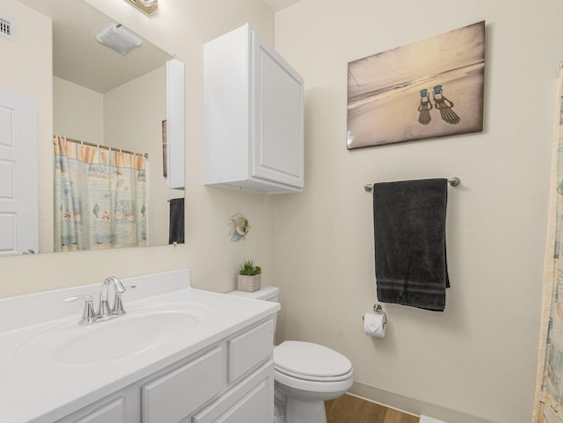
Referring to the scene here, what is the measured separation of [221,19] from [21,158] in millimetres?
1335

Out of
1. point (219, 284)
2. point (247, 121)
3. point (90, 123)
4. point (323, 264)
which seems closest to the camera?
point (90, 123)

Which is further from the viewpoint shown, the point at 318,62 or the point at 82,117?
the point at 318,62

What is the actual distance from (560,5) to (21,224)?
7.84 ft

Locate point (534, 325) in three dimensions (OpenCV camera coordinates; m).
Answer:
(1.21, 0.54, 1.44)

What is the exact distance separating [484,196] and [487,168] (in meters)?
0.14

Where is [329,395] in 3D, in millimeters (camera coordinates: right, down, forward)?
(217, 837, 1321)

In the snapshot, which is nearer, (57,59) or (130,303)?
(57,59)

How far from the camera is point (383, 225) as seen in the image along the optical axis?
1.68 m

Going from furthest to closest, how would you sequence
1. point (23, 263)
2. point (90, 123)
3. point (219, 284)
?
1. point (219, 284)
2. point (90, 123)
3. point (23, 263)

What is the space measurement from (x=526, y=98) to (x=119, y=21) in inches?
74.6

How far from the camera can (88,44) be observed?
1057mm

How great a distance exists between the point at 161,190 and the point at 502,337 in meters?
1.82

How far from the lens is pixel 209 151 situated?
1482mm

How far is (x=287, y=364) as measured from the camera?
1.41m

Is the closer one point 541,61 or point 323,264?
point 541,61

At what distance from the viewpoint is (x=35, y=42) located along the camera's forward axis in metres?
0.89

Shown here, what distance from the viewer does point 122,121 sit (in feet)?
3.70

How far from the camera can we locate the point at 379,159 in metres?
1.79

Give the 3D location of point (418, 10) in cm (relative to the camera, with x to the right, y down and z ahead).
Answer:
(78, -116, 170)

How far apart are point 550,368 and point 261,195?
1673mm

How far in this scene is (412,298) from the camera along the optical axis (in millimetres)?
1603

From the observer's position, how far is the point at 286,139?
1.65m
